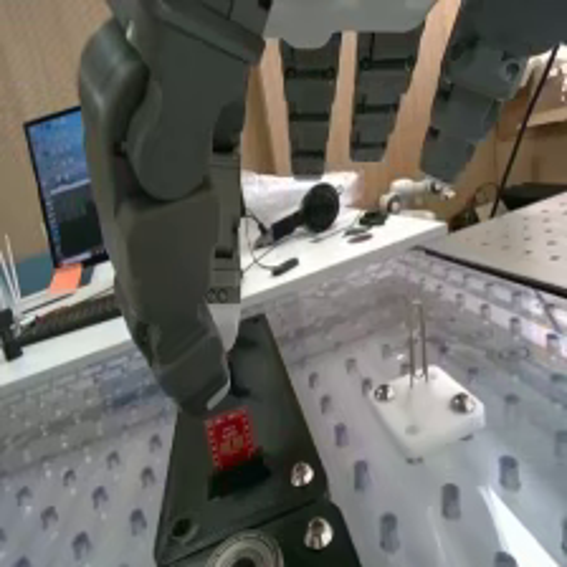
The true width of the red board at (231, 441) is 17 mm.
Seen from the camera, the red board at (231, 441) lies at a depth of 149 mm.
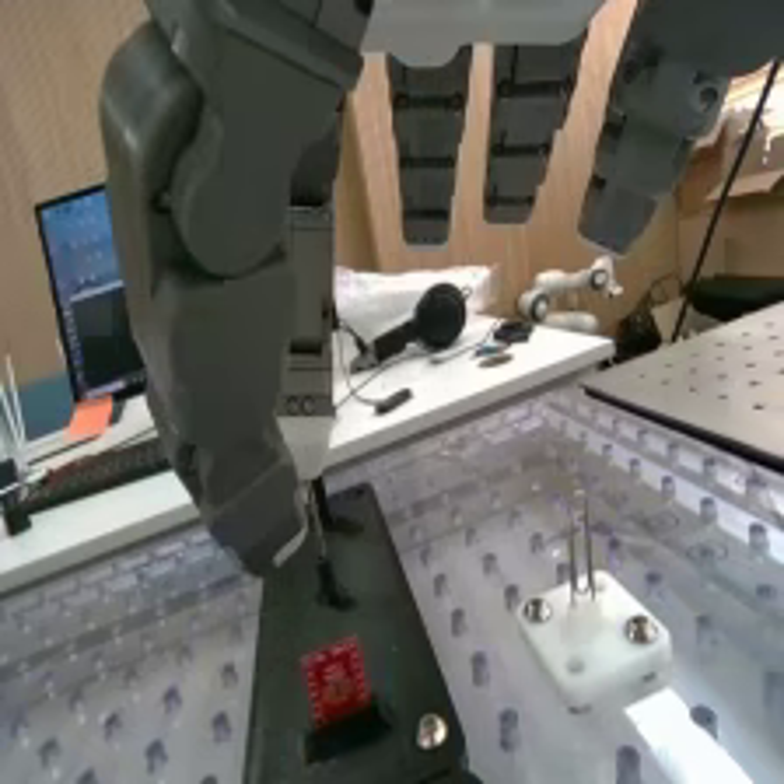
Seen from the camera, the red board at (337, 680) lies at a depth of 155 mm.
